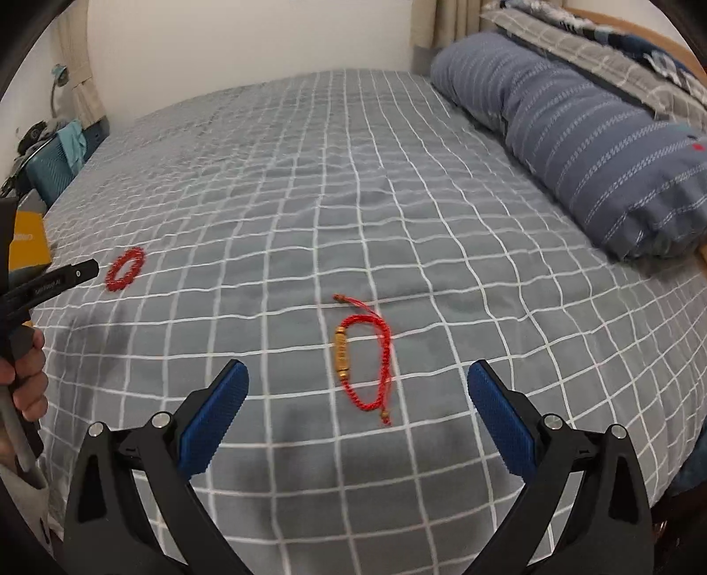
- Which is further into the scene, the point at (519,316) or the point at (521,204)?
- the point at (521,204)
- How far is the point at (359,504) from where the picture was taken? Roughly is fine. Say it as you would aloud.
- thirteen centimetres
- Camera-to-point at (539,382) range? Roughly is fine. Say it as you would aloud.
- eighteen centimetres
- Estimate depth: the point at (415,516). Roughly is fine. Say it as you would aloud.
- twelve centimetres
